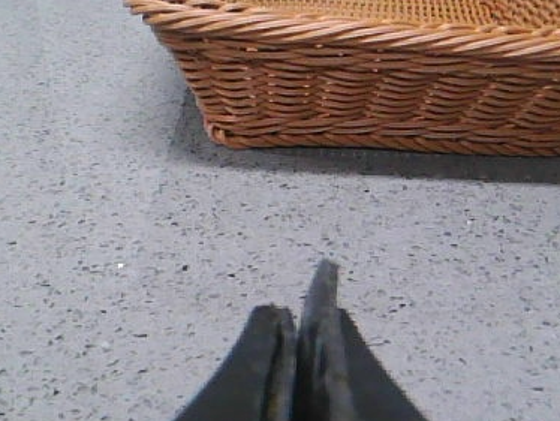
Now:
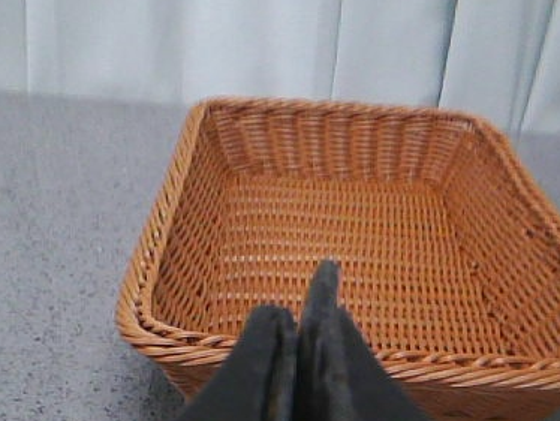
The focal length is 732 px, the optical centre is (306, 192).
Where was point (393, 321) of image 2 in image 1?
hidden
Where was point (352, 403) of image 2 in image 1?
on the gripper
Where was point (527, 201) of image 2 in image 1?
out of view
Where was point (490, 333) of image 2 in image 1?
hidden
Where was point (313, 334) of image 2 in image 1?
on the gripper
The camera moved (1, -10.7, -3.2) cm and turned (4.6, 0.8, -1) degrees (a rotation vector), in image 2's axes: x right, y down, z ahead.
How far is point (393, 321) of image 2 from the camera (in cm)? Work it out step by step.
Match in image 1: hidden, so can't triangulate
Estimated depth ≈ 42.6 cm
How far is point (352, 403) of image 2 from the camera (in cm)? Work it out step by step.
Match in image 1: it moves with the camera, so can't triangulate
Estimated depth ≈ 8.4 cm
